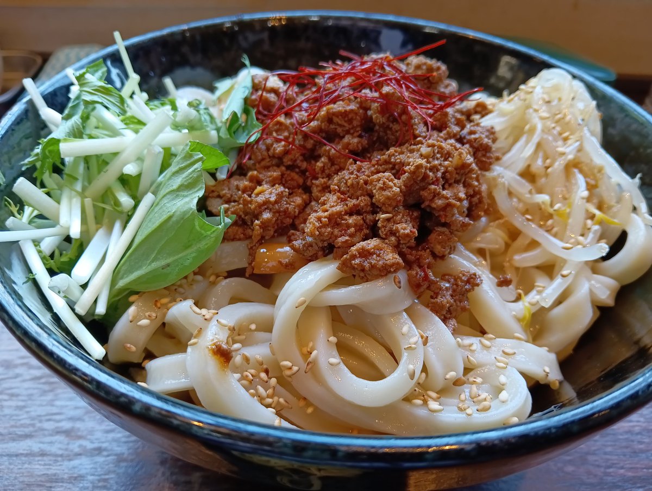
Query: What is the distance between the camera and the cooked ground meat near <367, 182>?
Result: The range from the camera to the cooked ground meat near <367, 182> is 203 mm.
Query: What is the distance between the camera and the green leafy vegetable near <165, 218>?
Result: The range from the camera to the green leafy vegetable near <165, 218> is 199 mm.
Query: What is the distance between the camera and point <121, 260>?
Result: The range from the camera to point <121, 260> is 202 mm.
Query: What is the distance between the camera and point <284, 47>?
Result: The range from the camera to point <284, 47> is 297 mm.
Query: What is the distance between the camera and point <622, 118>?
Result: The range from the camera to point <622, 118> is 246 mm.
Query: What is the distance between the camera and point <156, 279>?
Result: The range from the camera to point <156, 279> is 198 mm.
